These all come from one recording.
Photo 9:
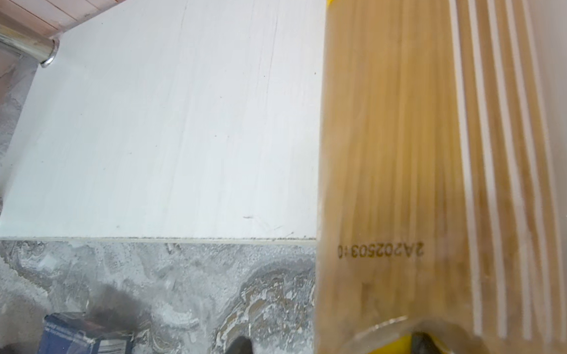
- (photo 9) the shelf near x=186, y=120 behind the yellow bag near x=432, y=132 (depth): 122 millimeters
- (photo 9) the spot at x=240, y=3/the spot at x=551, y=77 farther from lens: The spot at x=240, y=3
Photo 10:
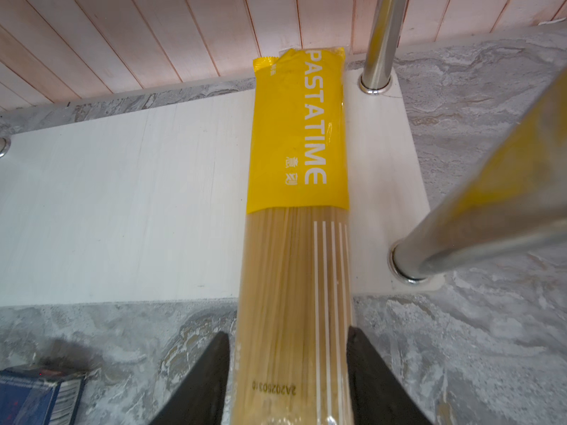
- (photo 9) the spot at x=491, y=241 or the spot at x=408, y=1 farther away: The spot at x=408, y=1
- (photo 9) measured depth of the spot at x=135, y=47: 281 millimeters
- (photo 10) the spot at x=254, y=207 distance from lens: 181 millimeters
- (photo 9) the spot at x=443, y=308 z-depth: 81 millimeters
